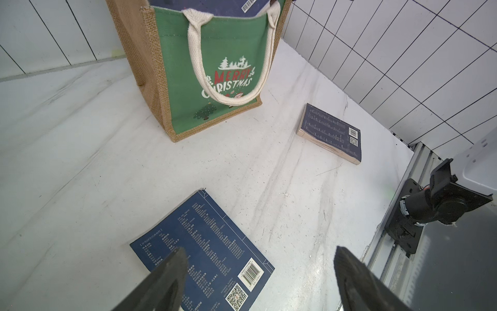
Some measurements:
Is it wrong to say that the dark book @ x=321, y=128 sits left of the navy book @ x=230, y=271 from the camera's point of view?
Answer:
yes
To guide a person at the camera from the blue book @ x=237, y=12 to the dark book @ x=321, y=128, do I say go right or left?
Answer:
right
